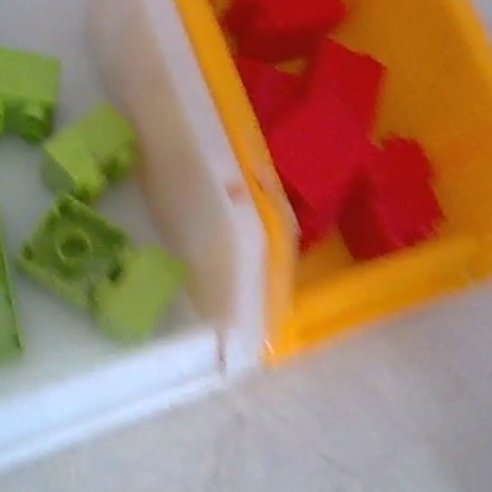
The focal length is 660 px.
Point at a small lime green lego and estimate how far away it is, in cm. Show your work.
Position in the image: (15, 81)
Endpoints: (7, 129), (20, 51)
Span in pixels = √((20 - 7)² + (129 - 51)²) = 79 px
Physical span ≈ 3.1 cm
Distance from the camera = focal length × physical span / span in pixels = 660 × 3.1 / 79 = 25.9 cm
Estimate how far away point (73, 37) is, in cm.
28.9
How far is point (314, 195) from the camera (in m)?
0.232
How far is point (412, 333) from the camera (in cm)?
30.8
